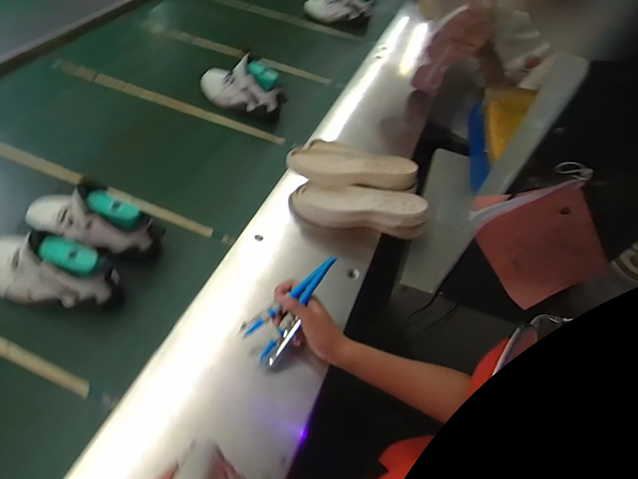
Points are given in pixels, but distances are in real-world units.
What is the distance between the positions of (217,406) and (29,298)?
1.086 ft

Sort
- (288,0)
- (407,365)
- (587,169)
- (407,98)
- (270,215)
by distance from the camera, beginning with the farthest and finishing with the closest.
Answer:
(288,0), (407,98), (270,215), (407,365), (587,169)

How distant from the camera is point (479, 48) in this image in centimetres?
84.2

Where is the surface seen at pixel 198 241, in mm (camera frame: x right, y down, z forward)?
(-221, 4, 680)

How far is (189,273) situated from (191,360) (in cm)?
17.0

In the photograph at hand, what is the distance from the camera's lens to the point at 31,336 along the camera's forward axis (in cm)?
54.0

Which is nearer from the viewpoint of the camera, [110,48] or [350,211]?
[350,211]

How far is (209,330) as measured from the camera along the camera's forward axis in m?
0.556

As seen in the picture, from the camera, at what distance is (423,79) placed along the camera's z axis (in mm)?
991

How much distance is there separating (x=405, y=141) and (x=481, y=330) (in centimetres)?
63.8

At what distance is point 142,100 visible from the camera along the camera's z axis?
92.2 centimetres

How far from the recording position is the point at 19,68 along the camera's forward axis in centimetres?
95.3

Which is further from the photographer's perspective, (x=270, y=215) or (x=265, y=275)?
(x=270, y=215)

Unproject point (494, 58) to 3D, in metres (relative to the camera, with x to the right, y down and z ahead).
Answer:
(0.405, -0.418, 0.855)

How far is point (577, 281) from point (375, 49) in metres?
0.951

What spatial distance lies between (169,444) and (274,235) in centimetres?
35.3

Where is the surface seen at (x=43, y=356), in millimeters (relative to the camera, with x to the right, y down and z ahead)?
(-395, 168, 529)

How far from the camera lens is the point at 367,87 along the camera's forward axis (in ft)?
3.423

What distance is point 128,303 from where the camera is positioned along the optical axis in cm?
60.0

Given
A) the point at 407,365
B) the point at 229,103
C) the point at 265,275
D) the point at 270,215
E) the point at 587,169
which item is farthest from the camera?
the point at 229,103

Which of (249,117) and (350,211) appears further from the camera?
(249,117)

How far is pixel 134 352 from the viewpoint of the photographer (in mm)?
561

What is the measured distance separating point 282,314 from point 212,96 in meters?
0.652
